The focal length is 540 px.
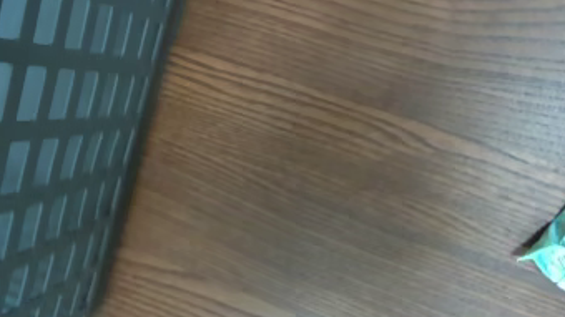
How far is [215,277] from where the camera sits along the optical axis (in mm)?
413

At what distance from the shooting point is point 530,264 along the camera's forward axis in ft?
1.149

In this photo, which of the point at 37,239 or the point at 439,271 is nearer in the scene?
the point at 37,239

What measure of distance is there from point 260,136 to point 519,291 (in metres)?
0.208

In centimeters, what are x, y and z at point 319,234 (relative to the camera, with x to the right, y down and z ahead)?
(2.7, 5.5, 38.8)

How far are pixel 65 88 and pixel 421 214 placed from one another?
236 millimetres

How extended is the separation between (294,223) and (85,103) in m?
0.166

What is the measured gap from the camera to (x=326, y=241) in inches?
15.25

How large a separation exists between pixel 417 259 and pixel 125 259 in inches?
9.01

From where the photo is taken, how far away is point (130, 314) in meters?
0.437

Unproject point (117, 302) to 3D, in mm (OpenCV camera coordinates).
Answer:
(-134, 118, 439)

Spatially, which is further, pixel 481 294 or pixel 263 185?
pixel 263 185

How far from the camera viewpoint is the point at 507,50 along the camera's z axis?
345 mm

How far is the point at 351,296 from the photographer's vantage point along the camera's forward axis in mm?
385

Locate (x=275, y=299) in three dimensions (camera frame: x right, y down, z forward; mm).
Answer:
(-5, 106, 401)

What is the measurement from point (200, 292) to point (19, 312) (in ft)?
0.453

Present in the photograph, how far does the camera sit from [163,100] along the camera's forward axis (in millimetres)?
414

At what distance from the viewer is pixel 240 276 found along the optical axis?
408mm

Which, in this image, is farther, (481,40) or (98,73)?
(481,40)

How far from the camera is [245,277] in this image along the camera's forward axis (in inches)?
16.02

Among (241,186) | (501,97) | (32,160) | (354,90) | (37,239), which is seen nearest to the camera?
(32,160)

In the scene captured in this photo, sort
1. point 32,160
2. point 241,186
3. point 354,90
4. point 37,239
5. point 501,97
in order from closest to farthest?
point 32,160, point 37,239, point 501,97, point 354,90, point 241,186
